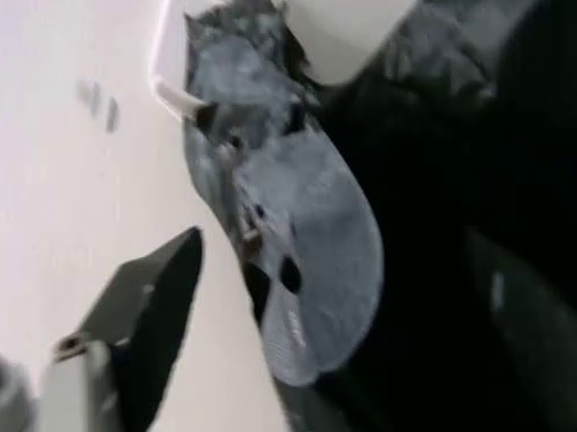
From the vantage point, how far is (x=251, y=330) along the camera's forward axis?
22.2 centimetres

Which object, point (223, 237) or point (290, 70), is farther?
point (223, 237)

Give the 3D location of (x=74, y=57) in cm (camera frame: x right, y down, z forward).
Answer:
(-12.2, -6.7, 21.6)

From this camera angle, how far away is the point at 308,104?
143 mm

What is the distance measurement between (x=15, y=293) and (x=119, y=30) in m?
0.211

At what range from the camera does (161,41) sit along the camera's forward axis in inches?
7.52

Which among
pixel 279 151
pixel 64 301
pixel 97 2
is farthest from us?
pixel 64 301

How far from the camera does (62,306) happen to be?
28.8cm

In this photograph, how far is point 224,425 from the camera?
0.255 meters

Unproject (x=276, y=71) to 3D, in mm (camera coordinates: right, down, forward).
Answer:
(-5, -41, 144)

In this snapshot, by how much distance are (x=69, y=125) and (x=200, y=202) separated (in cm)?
9.6

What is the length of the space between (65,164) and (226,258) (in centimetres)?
12.0

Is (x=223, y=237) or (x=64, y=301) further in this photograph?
(x=64, y=301)

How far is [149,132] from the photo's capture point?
0.690ft

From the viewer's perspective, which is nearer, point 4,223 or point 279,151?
point 279,151

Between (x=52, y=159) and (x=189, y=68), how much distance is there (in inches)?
5.49

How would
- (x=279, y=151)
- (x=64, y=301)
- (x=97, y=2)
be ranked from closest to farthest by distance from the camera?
(x=279, y=151) < (x=97, y=2) < (x=64, y=301)

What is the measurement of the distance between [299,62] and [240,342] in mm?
134

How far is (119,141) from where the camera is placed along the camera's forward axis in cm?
22.0

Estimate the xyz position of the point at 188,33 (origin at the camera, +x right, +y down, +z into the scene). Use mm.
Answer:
(-46, -63, 175)

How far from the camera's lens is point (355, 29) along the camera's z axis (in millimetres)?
156

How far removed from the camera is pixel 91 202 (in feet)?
0.800
